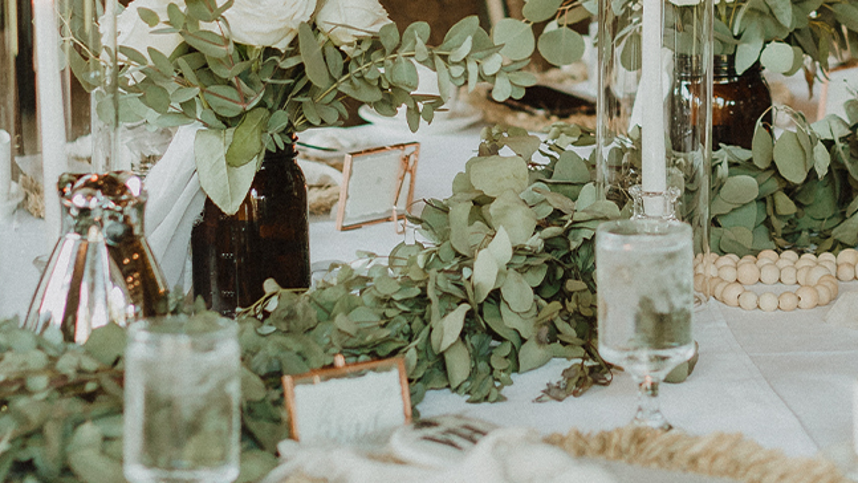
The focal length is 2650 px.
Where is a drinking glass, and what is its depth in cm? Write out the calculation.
Location: (647, 303)
Endpoints: (645, 219), (650, 426)
Size in pixels = sqrt((650 - 645)^2 + (426 - 219)^2) = 207 px
True size: about 14.3 cm
Distance from the camera = focal length * true size / size in pixels = 2650 * 14.3 / 207 = 183.1 cm
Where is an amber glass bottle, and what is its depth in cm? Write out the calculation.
Location: (253, 238)
Endpoints: (214, 308), (297, 154)
Size in pixels = sqrt((297 - 214)^2 + (308 - 154)^2) = 175 px
True size: about 14.8 cm
Distance from the camera = focal length * true size / size in pixels = 2650 * 14.8 / 175 = 224.1 cm
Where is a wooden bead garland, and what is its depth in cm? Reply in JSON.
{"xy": [783, 272], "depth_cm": 246.1}
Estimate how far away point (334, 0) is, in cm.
210.0
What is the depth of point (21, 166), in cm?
201.1
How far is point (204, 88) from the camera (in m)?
2.119
